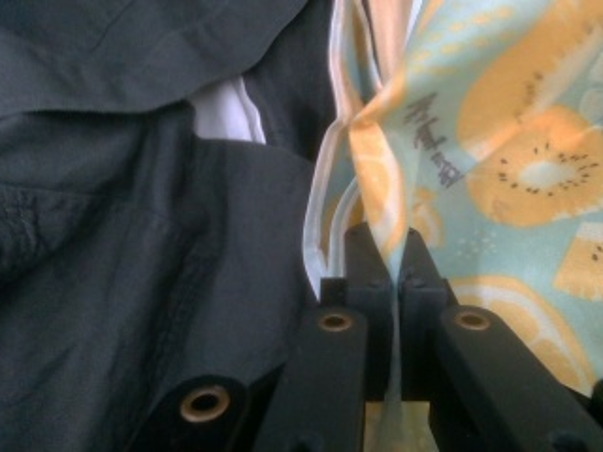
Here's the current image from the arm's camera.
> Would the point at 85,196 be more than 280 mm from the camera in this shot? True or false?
False
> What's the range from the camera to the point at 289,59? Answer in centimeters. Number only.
22.9
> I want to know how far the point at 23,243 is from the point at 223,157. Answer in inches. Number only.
3.8
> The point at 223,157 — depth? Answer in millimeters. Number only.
222
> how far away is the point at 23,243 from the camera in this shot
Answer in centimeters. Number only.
16.9
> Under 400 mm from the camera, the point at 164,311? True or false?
True
